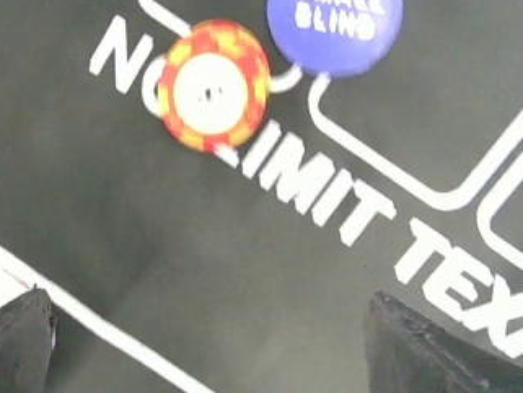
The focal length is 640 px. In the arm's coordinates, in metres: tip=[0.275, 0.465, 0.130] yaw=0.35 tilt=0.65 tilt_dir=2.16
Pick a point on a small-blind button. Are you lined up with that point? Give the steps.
Small-blind button: pixel (336, 5)
Going straight down, the gripper lands at: (257, 207)
Offset right in the picture ≈ 0.028 m
Offset up in the picture ≈ 0.076 m
Picture right, in the arm's axes = (cos(yaw), sin(yaw)) = (cos(0.35), sin(0.35)) = (0.939, 0.343)
Picture up, in the arm's axes = (-sin(yaw), cos(yaw)) = (-0.343, 0.939)
Move = offset right × picture right + offset up × picture up = 0.028 × (0.939, 0.343) + 0.076 × (-0.343, 0.939) = (0.000, 0.081) m
Target = tip + move = (0.275, 0.465) + (0.000, 0.081) = (0.275, 0.546) m
Distance to move = √(0.000² + 0.081²) = 0.081 m
Lined up (within 0.02 m)? 0.081 ≥ 0.02, so no
